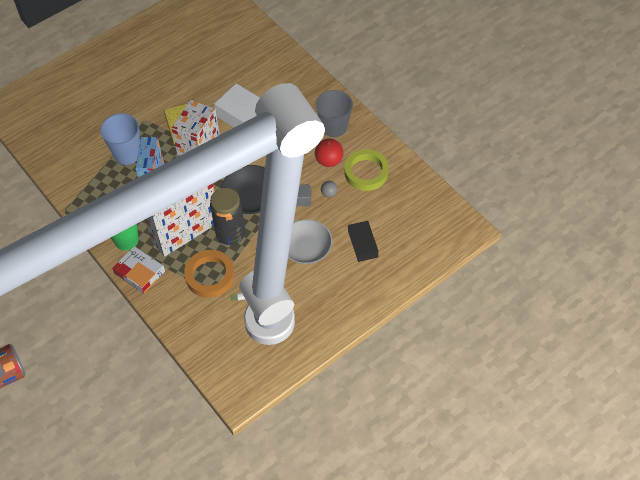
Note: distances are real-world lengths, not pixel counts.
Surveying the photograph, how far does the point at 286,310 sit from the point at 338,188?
1.365 feet

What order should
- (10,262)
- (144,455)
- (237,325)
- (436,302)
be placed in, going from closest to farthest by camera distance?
(10,262) → (237,325) → (144,455) → (436,302)

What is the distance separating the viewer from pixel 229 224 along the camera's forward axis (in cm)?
218.5

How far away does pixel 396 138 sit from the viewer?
242.1 cm

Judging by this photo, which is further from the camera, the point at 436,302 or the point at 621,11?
the point at 621,11

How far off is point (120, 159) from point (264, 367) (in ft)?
2.12

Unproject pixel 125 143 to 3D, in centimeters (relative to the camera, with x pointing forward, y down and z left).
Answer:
(230.3, -22.5, 45.3)

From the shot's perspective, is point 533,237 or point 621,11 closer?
point 533,237

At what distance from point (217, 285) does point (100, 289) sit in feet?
3.62

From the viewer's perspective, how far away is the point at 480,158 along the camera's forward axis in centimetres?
342.8

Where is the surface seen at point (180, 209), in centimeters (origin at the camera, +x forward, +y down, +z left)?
(215.7, -6.7, 30.4)

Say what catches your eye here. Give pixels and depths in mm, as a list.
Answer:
- bowl (309, 242): 2261 mm

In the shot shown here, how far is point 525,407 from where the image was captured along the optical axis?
293.9 centimetres

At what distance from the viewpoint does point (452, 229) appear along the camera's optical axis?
2.28m

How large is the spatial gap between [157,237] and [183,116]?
0.943 feet

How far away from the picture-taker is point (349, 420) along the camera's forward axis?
2.93 meters

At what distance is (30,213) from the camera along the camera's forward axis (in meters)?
3.33

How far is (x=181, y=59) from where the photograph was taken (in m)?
2.57
